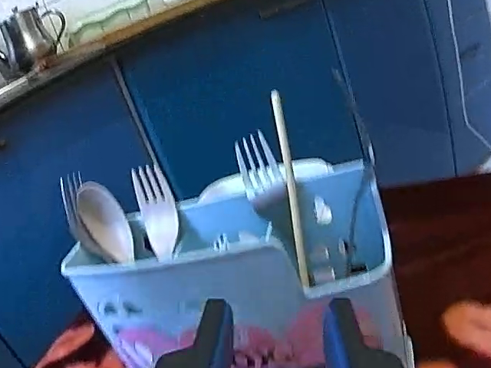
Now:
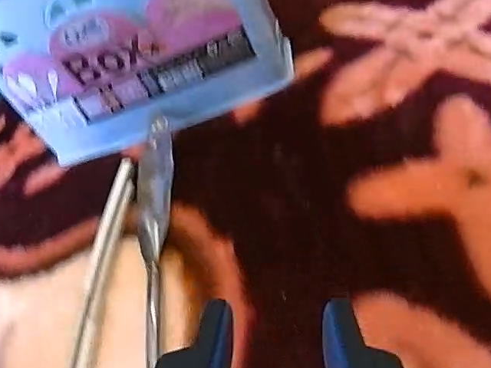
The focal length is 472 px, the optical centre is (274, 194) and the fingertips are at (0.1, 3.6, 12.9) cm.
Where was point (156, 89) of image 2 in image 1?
out of view
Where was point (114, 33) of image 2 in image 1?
[252, 341]
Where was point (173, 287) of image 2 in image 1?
out of view
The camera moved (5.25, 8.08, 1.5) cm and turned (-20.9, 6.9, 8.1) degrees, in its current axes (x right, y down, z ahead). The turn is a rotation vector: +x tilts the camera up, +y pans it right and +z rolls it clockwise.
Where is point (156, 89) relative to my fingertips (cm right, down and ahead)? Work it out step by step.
Match in image 1: out of view, so can't triangulate
Depth by eye ~ 28.2 cm
Right of the camera ~ -7.3 cm
Down from the camera ~ -6.5 cm
Offset = (right, down, depth) - fingertips = (-7.3, -6.5, 28.2) - (0.1, 3.6, 12.9) = (-7.4, -10.1, 15.3) cm
Between the fingers? no
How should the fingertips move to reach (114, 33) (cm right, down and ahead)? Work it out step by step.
Match in image 1: (252, 341)
Lens distortion: too large to triangulate
Depth by eye ~ 24.8 cm
Right of the camera ~ -9.2 cm
Down from the camera ~ -9.2 cm
Offset = (right, down, depth) - fingertips = (-9.2, -9.2, 24.8) - (0.1, 3.6, 12.9) = (-9.3, -12.8, 11.9) cm
Between the fingers? no
